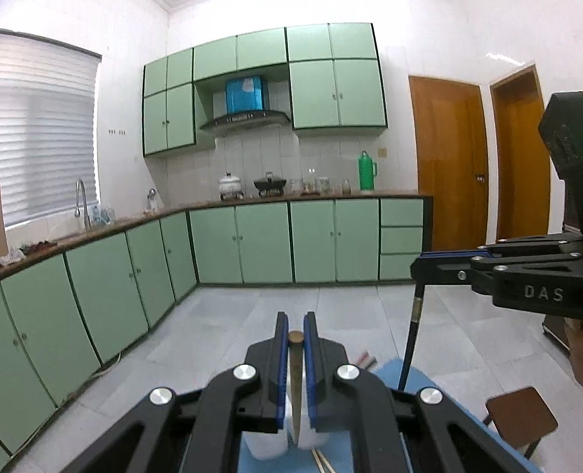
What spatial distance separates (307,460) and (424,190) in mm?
2696

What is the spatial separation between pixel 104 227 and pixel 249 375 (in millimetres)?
1888

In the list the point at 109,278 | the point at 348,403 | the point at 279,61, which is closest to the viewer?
the point at 348,403

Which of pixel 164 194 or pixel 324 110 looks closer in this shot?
pixel 324 110

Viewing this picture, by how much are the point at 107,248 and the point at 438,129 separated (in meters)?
3.024

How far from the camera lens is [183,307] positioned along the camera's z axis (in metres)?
2.066

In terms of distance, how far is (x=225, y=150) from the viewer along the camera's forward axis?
2.727 m

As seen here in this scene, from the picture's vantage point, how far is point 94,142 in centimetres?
172.0

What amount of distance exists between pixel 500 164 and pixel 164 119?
349.8cm

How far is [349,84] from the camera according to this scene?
1.982 meters

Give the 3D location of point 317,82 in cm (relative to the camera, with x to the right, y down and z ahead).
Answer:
(21.2, -131.8, 201.7)

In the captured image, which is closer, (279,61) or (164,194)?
(279,61)

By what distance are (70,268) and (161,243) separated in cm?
88.5

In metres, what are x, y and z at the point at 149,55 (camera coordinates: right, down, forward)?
(-1.603, -2.084, 2.226)

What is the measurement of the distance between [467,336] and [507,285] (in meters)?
1.677

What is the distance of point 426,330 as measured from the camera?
57.89 inches

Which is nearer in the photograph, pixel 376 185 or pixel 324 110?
pixel 324 110

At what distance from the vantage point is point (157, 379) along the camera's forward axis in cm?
117.0

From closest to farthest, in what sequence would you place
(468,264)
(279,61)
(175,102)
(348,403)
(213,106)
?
(348,403) → (468,264) → (279,61) → (175,102) → (213,106)

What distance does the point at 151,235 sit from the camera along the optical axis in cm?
178.2

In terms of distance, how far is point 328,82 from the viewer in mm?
2005

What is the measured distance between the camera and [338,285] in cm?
233.5

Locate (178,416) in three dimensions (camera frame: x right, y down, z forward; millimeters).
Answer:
(-32, 49, 57)
